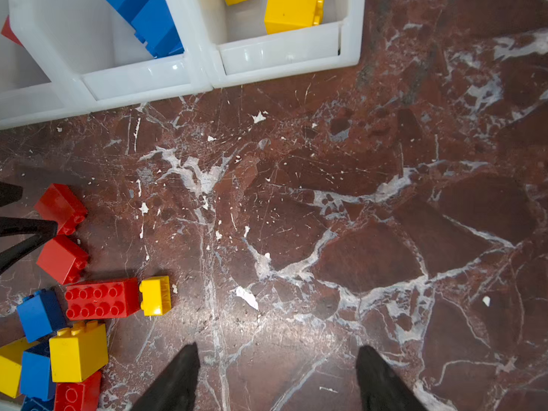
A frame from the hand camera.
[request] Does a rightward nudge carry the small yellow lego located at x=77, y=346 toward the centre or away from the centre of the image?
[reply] toward the centre
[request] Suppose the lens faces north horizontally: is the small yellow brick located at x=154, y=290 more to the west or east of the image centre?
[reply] west
